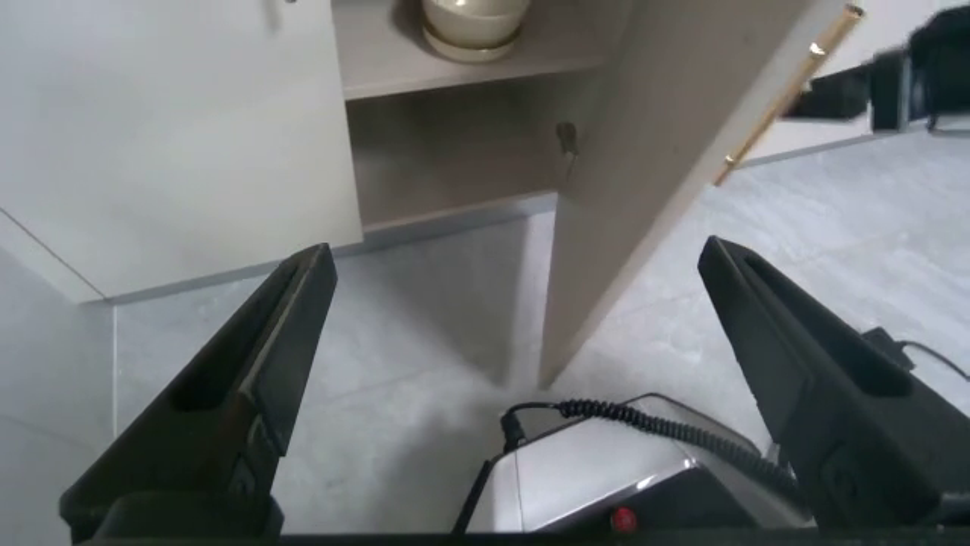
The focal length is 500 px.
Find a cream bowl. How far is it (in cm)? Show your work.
Position in the image: (476, 23)
Opposite edges: (431, 24), (519, 24)
Size in the image = 519 − 431 = 88 px
True size ≈ 11.2 cm
Distance = focal length × true size / size in the image = 500 × 11.2 / 88 = 63.6 cm
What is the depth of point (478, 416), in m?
0.867
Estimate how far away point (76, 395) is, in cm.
68.6
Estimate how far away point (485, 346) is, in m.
0.925
